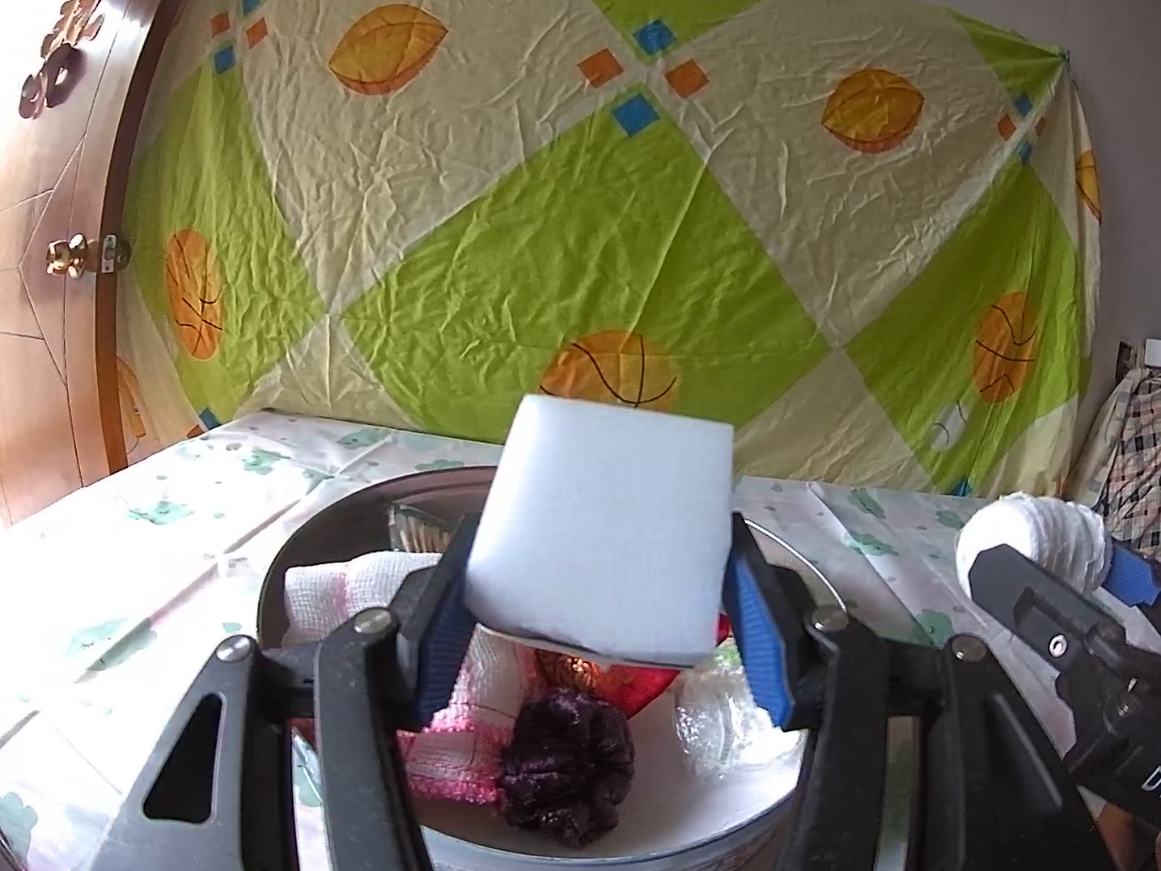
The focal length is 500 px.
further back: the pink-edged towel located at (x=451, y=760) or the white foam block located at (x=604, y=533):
pink-edged towel
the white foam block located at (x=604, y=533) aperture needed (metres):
0.053
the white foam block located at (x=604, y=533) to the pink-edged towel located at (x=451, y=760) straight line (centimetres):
11.0
